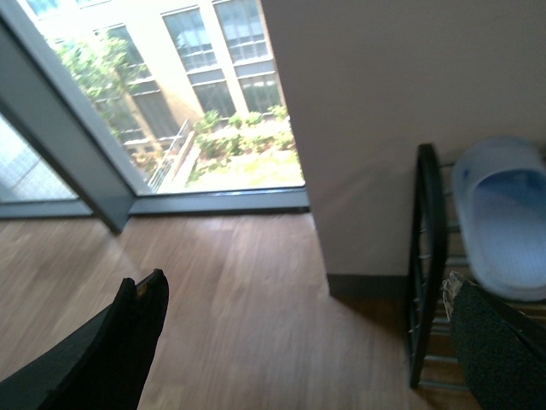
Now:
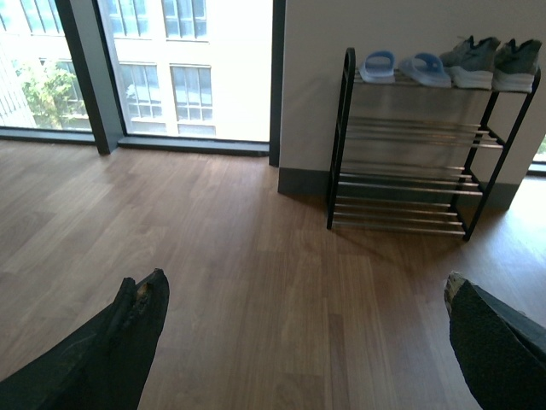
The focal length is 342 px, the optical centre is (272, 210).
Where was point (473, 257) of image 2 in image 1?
out of view
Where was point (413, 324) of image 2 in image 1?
hidden
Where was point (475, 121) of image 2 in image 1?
out of view
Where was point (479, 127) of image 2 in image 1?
out of view
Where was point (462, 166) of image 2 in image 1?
out of view
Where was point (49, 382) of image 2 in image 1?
on the gripper
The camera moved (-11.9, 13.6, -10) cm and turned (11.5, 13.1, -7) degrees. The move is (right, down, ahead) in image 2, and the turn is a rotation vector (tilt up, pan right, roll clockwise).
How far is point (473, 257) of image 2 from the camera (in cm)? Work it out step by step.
Same point in image 1: out of view, so can't triangulate
Estimated depth ≈ 102.0 cm
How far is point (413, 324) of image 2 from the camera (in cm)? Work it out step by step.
Same point in image 1: hidden, so can't triangulate
Estimated depth ≈ 82.6 cm
